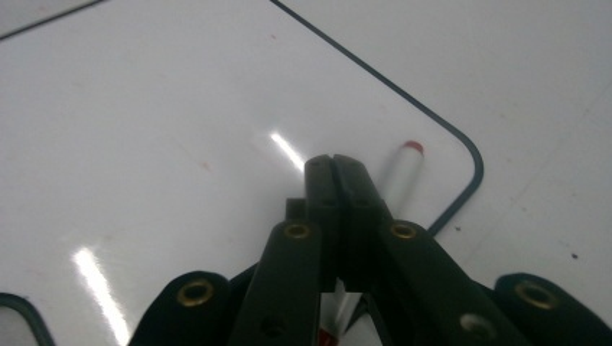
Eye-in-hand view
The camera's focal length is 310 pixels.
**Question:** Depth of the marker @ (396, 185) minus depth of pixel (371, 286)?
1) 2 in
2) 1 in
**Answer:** 1

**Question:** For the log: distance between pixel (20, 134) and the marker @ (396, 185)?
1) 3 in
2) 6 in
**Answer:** 2

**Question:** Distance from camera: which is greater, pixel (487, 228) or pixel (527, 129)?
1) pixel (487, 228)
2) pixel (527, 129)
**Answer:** 2

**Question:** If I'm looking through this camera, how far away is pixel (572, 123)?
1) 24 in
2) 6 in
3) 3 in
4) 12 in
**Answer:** 2

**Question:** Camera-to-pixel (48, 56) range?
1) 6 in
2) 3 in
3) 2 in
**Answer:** 1

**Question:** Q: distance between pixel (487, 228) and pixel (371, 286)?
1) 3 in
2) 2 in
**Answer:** 1

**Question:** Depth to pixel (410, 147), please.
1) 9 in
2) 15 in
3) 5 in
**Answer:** 3

